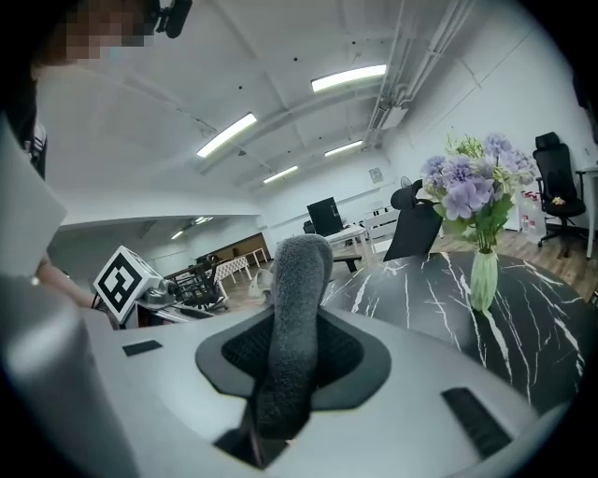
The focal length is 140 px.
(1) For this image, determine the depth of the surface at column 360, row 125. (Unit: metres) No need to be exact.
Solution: 3.47 metres from the camera.
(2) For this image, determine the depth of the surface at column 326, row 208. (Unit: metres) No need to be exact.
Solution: 1.87 metres from the camera.
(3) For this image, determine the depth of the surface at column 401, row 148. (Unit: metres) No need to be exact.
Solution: 3.43 metres from the camera.
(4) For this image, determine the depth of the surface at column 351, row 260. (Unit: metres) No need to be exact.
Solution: 1.11 metres from the camera.
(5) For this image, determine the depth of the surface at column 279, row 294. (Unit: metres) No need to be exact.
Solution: 0.09 metres from the camera.
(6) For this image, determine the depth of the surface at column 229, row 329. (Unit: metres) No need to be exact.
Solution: 0.06 metres from the camera.
